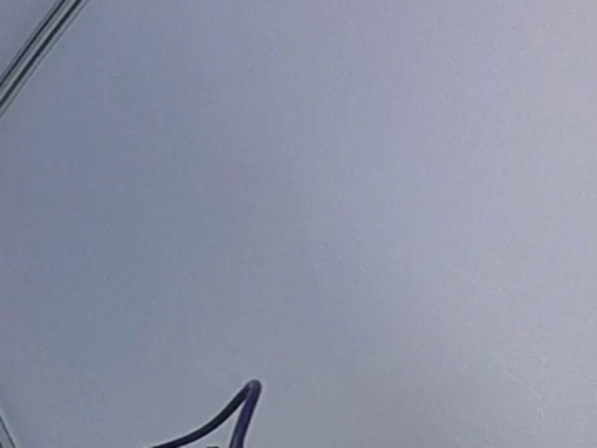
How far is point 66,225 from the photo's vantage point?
2.437 ft

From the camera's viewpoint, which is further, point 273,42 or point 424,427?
point 273,42

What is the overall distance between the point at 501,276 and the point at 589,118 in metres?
0.175

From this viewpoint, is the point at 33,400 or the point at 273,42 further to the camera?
the point at 33,400

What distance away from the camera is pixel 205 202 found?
2.157 feet

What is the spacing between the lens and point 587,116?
0.497 meters

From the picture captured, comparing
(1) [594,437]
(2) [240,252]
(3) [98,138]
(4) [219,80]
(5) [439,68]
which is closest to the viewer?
(1) [594,437]

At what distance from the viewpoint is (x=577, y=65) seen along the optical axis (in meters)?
0.506

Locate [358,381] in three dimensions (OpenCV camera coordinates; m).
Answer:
(0.062, 0.158, 0.556)

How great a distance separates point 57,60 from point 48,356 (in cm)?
45.9

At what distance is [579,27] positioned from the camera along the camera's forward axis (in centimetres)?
50.7

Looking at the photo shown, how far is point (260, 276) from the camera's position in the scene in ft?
2.020

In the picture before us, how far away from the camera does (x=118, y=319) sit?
2.236 ft

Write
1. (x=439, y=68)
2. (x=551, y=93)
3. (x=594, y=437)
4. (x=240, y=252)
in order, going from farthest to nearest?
(x=240, y=252)
(x=439, y=68)
(x=551, y=93)
(x=594, y=437)

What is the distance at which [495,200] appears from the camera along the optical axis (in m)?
0.527

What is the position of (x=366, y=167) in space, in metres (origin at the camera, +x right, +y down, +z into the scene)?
(0.071, -0.058, 0.587)

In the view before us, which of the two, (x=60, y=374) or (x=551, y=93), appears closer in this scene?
(x=551, y=93)

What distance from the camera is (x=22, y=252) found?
0.771 metres

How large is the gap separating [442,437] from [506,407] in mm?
68

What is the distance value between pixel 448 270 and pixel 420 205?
0.070m

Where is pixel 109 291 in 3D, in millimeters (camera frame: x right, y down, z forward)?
(-240, 89, 694)

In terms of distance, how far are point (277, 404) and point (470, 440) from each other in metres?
0.206

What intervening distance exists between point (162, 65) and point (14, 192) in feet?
1.055
